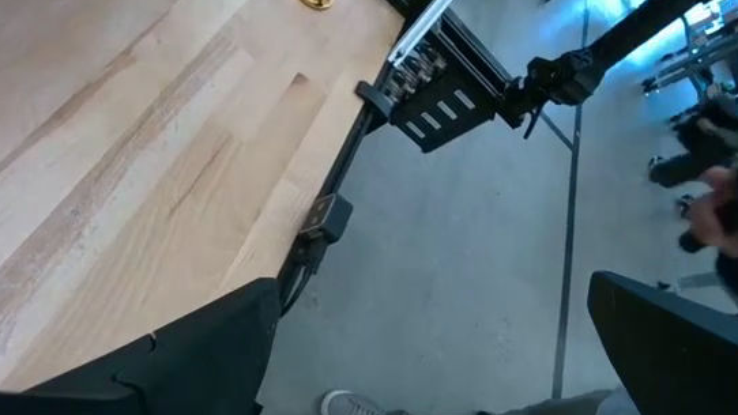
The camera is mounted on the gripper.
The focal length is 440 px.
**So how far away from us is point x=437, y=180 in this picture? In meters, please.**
Roughly 1.957 meters.

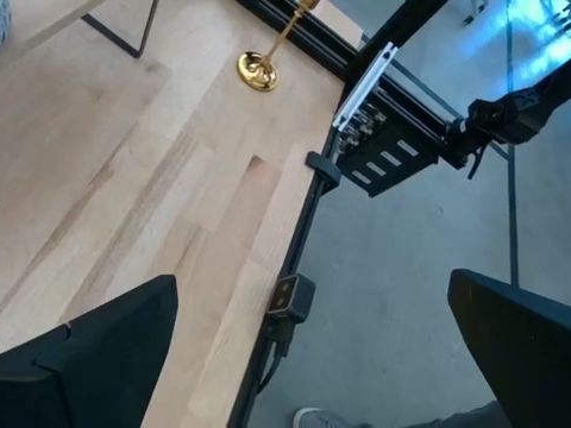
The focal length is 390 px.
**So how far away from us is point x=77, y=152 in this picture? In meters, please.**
Roughly 0.396 meters.

